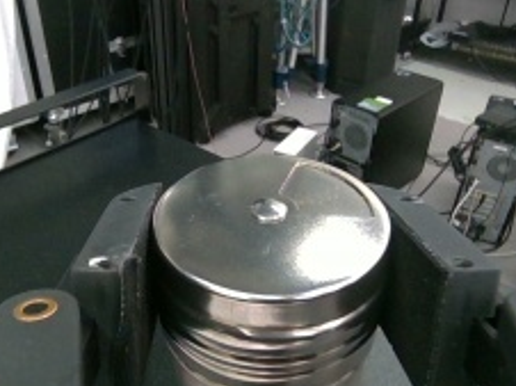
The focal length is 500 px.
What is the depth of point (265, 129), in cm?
206.8
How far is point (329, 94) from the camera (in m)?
2.377
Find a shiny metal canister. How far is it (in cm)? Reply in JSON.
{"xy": [270, 300], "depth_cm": 6.7}
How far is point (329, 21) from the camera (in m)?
2.279
